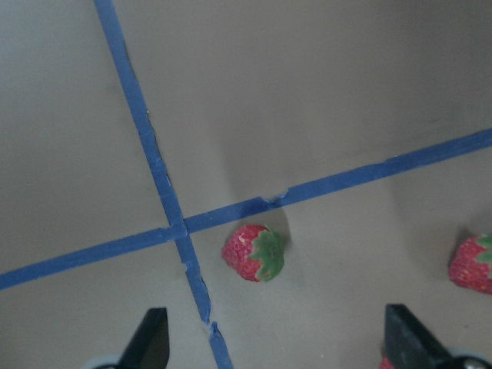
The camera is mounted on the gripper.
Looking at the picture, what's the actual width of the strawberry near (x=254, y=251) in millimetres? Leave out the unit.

33

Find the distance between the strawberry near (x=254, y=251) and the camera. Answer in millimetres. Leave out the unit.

188

